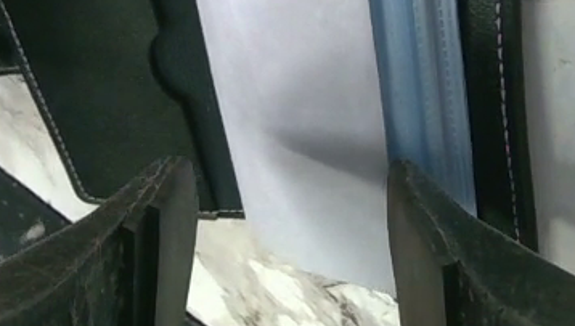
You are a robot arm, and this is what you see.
Hey, which is nearer the camera, pixel column 304, row 196 or pixel column 281, row 277?
(1) pixel column 304, row 196
(2) pixel column 281, row 277
Answer: (1) pixel column 304, row 196
Hey, which is nearer the camera, pixel column 440, row 238 or pixel column 331, row 206?
(1) pixel column 440, row 238
(2) pixel column 331, row 206
Answer: (1) pixel column 440, row 238
Hey, which is nearer the camera, pixel column 535, row 142 or pixel column 236, row 288?
(1) pixel column 535, row 142
(2) pixel column 236, row 288
Answer: (1) pixel column 535, row 142
From where this photo was taken, how far away is pixel column 381, row 225?
(1) 3.8 cm
(2) 10.1 cm
(3) 6.2 cm
(4) 16.5 cm
Answer: (4) 16.5 cm
How distant is pixel column 381, row 225 from pixel column 236, row 288?
(1) 2.5 cm
(2) 3.9 cm
(3) 6.2 cm
(4) 9.7 cm
Answer: (4) 9.7 cm
Any idea how far pixel column 331, row 206 is from pixel column 304, row 196?
Answer: 0.8 cm
